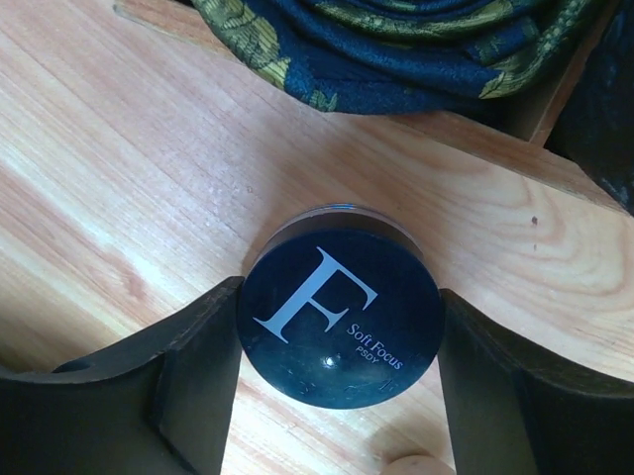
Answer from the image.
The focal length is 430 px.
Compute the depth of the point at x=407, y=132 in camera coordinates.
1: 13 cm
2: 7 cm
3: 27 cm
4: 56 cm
1: 13 cm
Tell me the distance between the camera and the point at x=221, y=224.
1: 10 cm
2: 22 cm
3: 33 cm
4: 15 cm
4: 15 cm
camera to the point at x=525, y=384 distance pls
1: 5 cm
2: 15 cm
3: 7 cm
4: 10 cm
3: 7 cm
